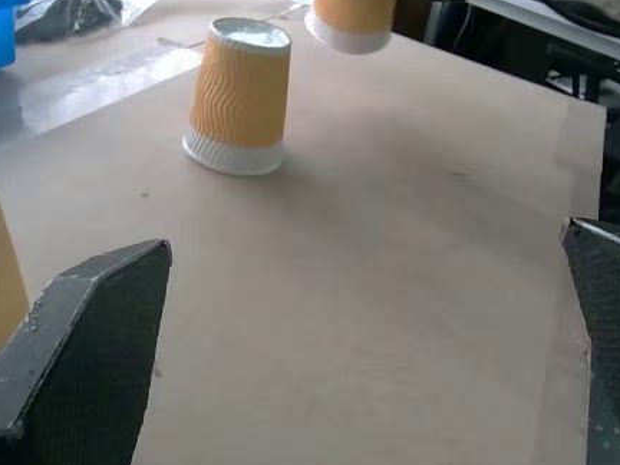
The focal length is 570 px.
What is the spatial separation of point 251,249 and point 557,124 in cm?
40.9

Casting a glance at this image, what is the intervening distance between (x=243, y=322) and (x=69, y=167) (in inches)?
6.22

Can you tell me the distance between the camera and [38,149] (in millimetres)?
353

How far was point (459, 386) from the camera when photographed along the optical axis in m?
0.269

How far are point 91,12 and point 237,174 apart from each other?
0.881ft

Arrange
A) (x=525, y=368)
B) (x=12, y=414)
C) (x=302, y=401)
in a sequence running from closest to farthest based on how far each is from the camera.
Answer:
(x=12, y=414), (x=302, y=401), (x=525, y=368)

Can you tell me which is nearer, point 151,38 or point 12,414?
point 12,414

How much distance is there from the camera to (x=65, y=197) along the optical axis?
1.049ft

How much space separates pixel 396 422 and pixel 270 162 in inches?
8.00

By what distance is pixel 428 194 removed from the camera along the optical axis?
0.409m

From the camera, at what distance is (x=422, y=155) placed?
17.92 inches

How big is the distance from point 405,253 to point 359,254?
3.1cm

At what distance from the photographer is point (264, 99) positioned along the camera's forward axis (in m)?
0.360

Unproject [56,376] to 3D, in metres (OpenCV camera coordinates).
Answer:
(-0.027, 0.016, 0.062)

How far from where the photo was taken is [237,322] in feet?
0.893

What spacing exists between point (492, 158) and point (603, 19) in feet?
0.443

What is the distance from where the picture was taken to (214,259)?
30.6cm

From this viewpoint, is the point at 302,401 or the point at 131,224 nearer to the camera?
the point at 302,401

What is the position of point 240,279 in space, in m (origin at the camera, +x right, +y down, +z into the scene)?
(-0.036, 0.024, 0.297)

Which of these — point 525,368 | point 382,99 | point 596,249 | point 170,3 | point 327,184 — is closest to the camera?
point 596,249

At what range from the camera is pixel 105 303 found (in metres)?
0.073

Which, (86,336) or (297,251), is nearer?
(86,336)

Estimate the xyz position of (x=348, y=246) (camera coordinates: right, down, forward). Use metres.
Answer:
(0.023, 0.008, 0.341)
